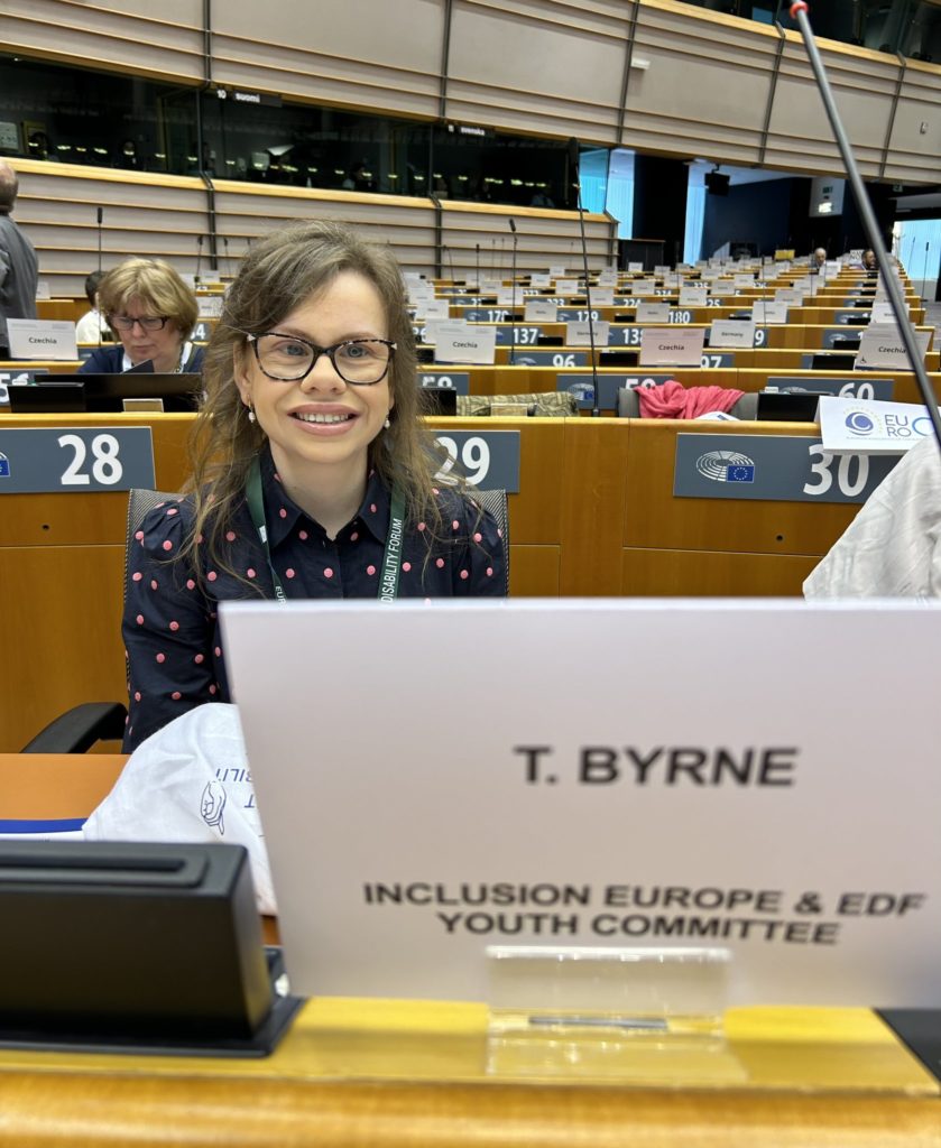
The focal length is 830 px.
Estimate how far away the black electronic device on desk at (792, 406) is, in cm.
293.8
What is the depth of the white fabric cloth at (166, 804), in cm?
85.8
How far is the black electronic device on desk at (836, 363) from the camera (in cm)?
478.5
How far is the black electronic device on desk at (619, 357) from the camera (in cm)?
500.4
